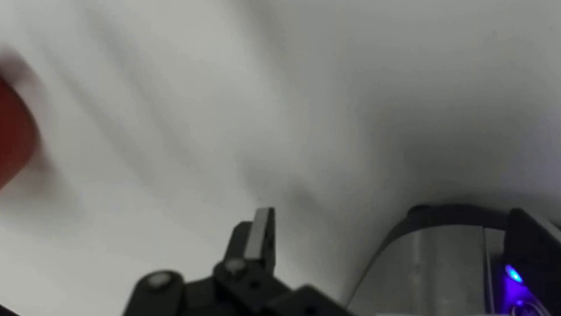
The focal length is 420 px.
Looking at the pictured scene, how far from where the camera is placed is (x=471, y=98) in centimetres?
16.3

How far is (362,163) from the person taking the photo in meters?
0.197

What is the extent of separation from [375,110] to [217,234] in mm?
130

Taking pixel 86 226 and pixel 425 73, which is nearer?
pixel 425 73

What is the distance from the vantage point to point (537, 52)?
0.146 m

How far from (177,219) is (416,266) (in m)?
0.144

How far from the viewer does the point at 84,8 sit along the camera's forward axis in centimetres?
18.9

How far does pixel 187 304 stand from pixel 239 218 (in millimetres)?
137

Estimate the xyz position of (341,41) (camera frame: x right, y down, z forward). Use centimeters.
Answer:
(2.4, -4.5, 16.4)

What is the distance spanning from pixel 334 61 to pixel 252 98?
1.68 inches

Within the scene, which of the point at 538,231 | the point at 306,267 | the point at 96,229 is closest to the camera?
the point at 538,231

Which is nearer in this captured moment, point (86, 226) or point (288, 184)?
point (288, 184)

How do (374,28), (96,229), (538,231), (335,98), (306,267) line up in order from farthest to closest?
(96,229) > (306,267) > (335,98) > (374,28) > (538,231)

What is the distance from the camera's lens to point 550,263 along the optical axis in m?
0.126

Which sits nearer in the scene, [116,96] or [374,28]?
[374,28]

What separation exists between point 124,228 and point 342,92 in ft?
0.592

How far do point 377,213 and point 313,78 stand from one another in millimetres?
79

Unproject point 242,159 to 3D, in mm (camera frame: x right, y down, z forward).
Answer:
(-19, 1, 216)

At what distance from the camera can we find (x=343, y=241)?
0.759 feet

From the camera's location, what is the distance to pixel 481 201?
0.625 ft

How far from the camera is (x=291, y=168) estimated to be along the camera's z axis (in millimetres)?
210

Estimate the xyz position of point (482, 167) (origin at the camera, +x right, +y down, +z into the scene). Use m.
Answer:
(0.089, 0.004, 0.180)

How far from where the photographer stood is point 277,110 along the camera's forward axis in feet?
0.630
